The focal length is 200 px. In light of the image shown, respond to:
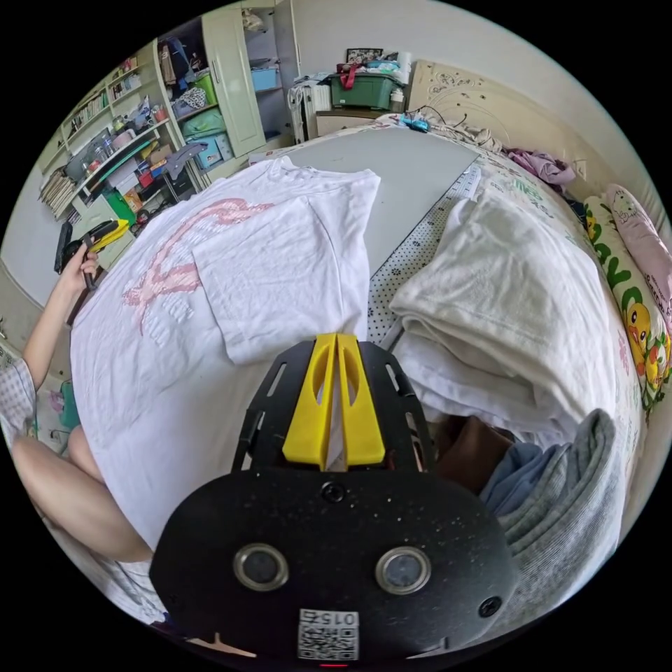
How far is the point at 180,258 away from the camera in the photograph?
21.7cm

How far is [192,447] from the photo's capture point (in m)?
0.13

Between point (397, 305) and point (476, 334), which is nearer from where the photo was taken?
point (476, 334)

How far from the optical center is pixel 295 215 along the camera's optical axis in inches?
9.41

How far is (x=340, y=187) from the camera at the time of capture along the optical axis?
271 mm

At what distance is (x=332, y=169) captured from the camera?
315mm

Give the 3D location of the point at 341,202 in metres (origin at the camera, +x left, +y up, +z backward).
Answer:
(-0.007, 0.205, -0.250)

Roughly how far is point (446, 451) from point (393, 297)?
5.90 inches

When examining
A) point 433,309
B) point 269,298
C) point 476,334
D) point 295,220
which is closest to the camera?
point 476,334

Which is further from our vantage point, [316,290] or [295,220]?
[295,220]

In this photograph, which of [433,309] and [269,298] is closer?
[433,309]

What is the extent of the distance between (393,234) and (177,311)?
0.28 metres

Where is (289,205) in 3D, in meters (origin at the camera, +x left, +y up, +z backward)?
(0.072, 0.206, -0.253)

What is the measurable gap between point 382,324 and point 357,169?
359 mm

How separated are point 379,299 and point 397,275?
0.04 metres

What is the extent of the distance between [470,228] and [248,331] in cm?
28.2

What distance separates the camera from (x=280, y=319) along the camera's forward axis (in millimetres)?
176

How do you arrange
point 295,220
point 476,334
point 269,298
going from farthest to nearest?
1. point 295,220
2. point 269,298
3. point 476,334

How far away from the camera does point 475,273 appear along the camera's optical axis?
144mm

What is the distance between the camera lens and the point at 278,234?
0.22 metres

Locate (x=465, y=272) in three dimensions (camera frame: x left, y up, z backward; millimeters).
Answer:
(-116, 62, -150)

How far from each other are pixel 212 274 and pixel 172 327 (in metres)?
0.08

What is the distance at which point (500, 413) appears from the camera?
0.12 m
